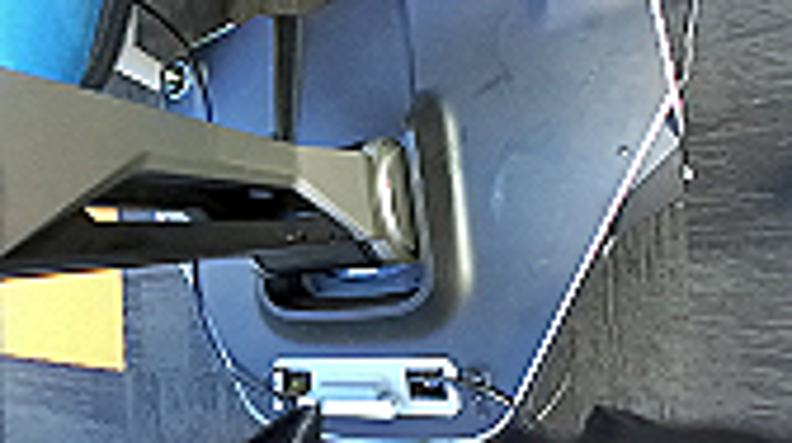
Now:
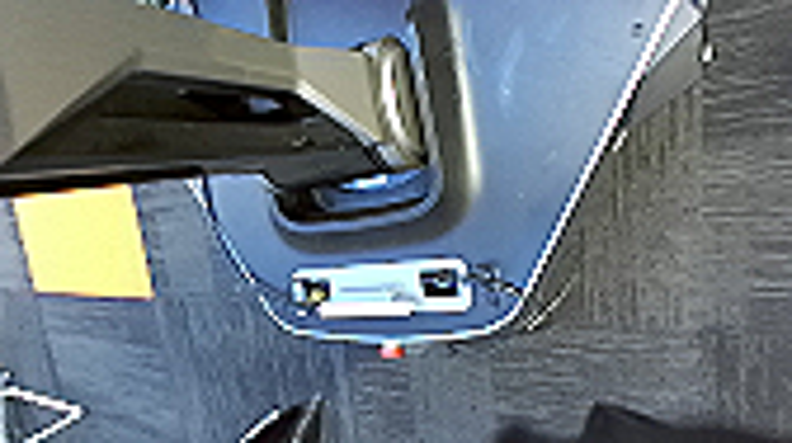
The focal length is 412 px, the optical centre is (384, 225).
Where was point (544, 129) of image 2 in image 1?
[534, 235]
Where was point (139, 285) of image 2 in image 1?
[112, 355]
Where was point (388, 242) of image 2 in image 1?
[376, 336]
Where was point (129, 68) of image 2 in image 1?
[134, 167]
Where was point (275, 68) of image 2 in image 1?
[276, 167]
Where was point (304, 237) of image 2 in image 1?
[289, 324]
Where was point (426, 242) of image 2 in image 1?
[414, 339]
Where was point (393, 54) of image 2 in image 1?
[393, 153]
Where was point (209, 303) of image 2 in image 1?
[182, 381]
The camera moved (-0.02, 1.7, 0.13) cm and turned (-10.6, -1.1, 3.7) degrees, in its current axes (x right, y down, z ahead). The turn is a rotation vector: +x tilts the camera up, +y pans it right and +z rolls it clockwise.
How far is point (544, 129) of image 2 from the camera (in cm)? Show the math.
Match in image 1: (534, 235)
Lens distortion: small
Without the rotation = (534, 235) rotated by (10.6, 1.1, -3.7) degrees = (543, 148)
Parallax in y = 148 - 129 = 19 px
Pixels from centre = 148 - 225 = -77 px
Depth = (focal length · move down - pixels from centre · move ahead) / parallax = (412 · 1.7 - (-77) · 0.13) / 19 = (700.4 - (-10.01)) / 19 = 710.41 / 19 = 37.4 cm
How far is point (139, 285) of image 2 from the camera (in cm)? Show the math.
Match in image 1: (112, 355)
Lens distortion: small
Without the rotation = (112, 355) rotated by (10.6, 1.1, -3.7) degrees = (140, 290)
Parallax in y = 290 - 285 = 5 px, too small to triangulate
Estimated depth ≈ 113.8 cm
